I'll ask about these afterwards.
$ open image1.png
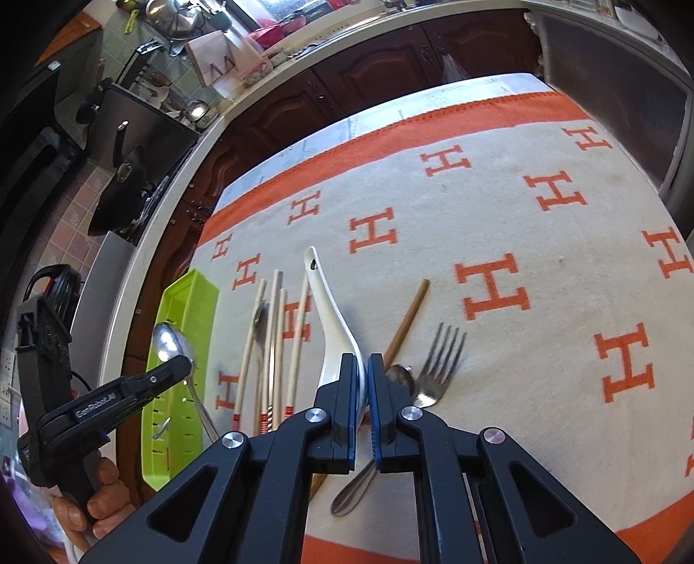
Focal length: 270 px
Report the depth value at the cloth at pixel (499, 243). 179 millimeters
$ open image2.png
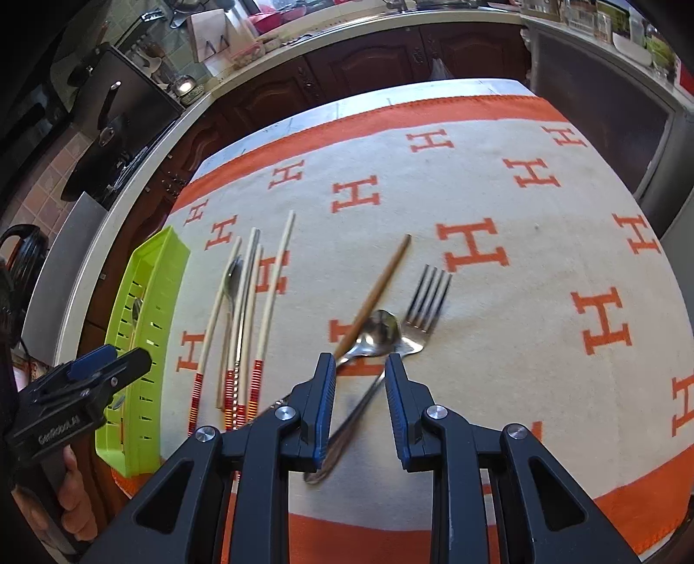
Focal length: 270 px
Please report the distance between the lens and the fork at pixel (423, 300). 176 millimeters
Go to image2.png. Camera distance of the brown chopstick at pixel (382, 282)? 190 millimeters
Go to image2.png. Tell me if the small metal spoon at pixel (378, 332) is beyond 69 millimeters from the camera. Yes
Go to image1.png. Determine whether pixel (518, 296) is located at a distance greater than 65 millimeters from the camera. Yes
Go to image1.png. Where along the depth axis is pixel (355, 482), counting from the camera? 155 millimeters
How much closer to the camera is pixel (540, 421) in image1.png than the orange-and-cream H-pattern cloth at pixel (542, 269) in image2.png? 36 millimeters
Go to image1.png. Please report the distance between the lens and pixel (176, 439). 209 millimeters
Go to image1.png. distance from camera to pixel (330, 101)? 695 millimeters
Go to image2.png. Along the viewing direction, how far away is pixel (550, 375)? 128 millimeters
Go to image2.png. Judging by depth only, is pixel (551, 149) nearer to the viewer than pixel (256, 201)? Yes
